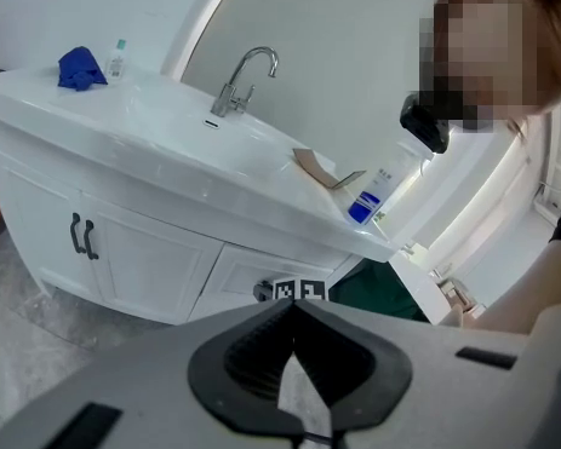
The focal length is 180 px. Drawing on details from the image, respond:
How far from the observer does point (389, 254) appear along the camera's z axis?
41.0cm

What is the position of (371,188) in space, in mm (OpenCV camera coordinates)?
(210, -83, 390)

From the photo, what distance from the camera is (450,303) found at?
1.926m

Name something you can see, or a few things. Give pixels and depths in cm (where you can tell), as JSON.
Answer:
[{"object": "blue cloth", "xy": [80, 67]}, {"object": "white vanity", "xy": [137, 166], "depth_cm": 19.7}, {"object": "blue bottle", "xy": [365, 207], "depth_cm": 40.6}]

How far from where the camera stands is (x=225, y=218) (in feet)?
1.061

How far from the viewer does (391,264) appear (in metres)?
0.632

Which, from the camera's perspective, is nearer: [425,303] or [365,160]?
[425,303]

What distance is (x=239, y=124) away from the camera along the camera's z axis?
56.4 cm

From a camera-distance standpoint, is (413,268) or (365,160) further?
(413,268)

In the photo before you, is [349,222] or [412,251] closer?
[349,222]

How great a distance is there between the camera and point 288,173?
526 millimetres

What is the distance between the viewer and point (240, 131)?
54.8 centimetres

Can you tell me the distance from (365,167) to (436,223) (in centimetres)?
122.6

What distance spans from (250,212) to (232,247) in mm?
132

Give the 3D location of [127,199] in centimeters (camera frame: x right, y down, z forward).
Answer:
(-26.5, -4.0, 26.7)

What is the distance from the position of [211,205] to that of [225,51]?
2.421 feet

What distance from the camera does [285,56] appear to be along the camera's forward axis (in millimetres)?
589

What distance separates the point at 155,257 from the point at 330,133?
0.894 metres
